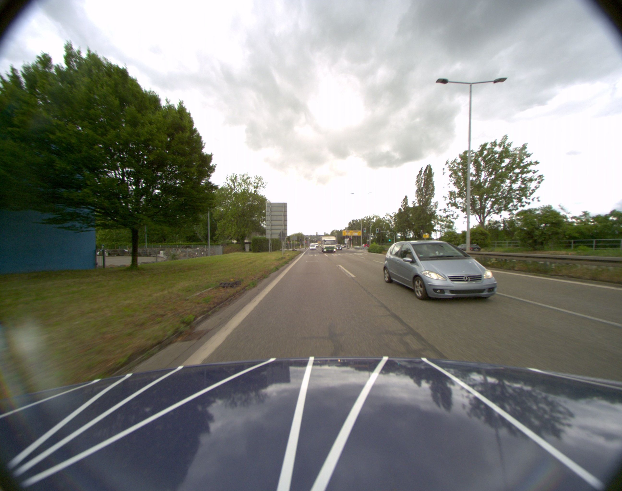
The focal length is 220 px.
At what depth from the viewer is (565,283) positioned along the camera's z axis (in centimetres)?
752

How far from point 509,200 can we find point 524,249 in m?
13.0

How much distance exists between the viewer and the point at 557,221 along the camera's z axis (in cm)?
2403

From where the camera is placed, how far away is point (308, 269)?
14550 mm

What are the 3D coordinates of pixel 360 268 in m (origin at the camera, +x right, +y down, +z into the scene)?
(3.02, 1.26, 13.71)

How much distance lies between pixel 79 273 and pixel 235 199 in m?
30.0

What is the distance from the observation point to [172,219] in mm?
12812

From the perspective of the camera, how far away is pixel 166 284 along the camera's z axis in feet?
27.5

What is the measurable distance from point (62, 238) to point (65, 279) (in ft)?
20.1

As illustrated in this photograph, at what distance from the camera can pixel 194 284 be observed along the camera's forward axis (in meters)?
8.69

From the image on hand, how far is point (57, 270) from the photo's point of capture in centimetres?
1291

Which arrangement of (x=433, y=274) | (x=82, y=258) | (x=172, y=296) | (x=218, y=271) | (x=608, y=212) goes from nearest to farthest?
(x=433, y=274)
(x=172, y=296)
(x=218, y=271)
(x=82, y=258)
(x=608, y=212)

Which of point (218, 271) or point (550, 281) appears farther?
point (218, 271)

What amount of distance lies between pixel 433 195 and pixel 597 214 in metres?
27.3

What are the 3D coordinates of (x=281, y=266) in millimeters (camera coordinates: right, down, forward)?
(-2286, 1351, 16057)

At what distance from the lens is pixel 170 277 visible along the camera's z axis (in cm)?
1014

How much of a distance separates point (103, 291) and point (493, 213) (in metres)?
52.2

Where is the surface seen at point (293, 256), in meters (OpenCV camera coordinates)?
(-2.33, 1.09, 26.76)

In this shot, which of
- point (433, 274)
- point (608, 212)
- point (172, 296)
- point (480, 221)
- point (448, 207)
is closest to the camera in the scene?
point (433, 274)

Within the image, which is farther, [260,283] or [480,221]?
[480,221]

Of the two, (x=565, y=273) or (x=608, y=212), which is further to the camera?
(x=608, y=212)

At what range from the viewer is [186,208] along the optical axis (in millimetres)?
13402

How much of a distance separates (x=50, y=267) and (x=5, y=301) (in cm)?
941
